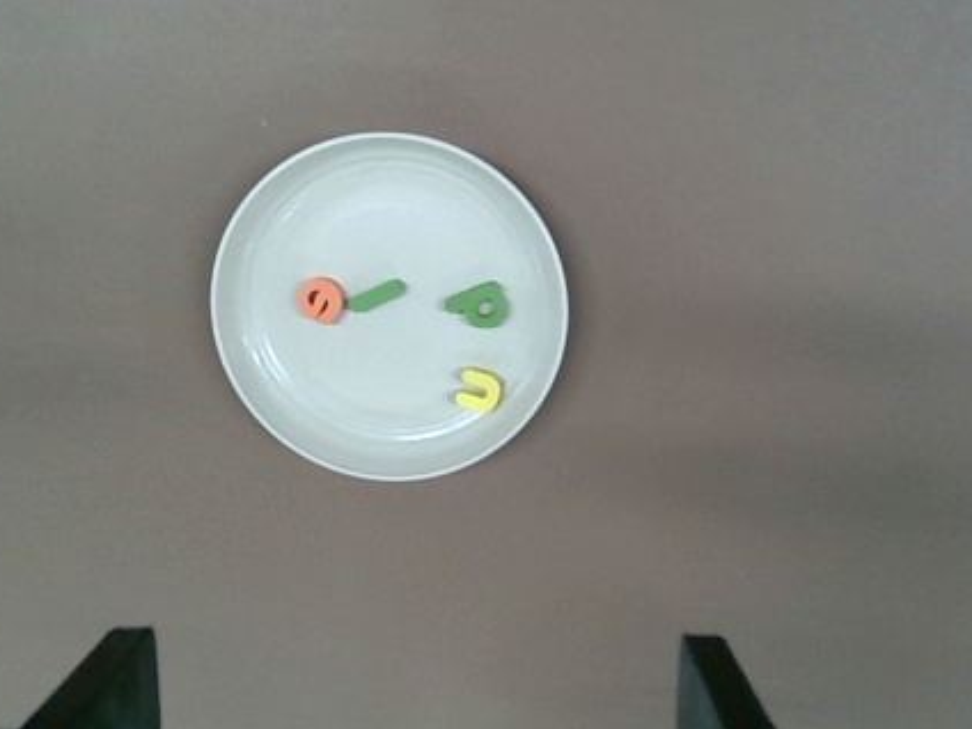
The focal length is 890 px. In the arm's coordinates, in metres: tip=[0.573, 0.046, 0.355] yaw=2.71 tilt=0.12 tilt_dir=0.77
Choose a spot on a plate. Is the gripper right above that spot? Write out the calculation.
Plate: at (383, 395)
Spot straight below the gripper: (487, 295)
Gap right in the image: about -0.062 m
Gap up in the image: about -0.062 m
Image right, in the arm's axes = (cos(yaw), sin(yaw)) = (cos(2.71), sin(2.71)) = (-0.908, 0.418)
Image up, in the arm's axes = (-sin(yaw), cos(yaw)) = (-0.418, -0.908)
Move = gap right * image right + gap up * image up = -0.062 * (-0.908, 0.418) + (-0.062) * (-0.418, -0.908) = (0.082, 0.030) m
New position = tip + move = (0.573, 0.046) + (0.082, 0.030) = (0.655, 0.076) m
Distance to move = sqrt(0.082^2 + 0.030^2) = 0.087 m
Lined up (within 0.02 m)? 0.087 >= 0.02, so no
